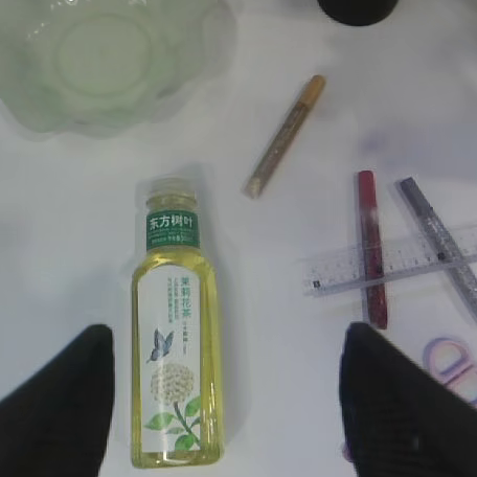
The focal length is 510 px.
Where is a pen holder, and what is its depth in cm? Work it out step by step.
Location: (359, 5)
Edge pixels: (321, 8), (393, 8)
Size in the image = 393 - 321 = 72 px
Actual size ~ 6.6 cm
Depth = focal length * actual size / size in the image = 510 * 6.6 / 72 = 46.8 cm
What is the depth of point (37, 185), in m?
0.450
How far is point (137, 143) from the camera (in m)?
0.460
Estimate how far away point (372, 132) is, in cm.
45.6
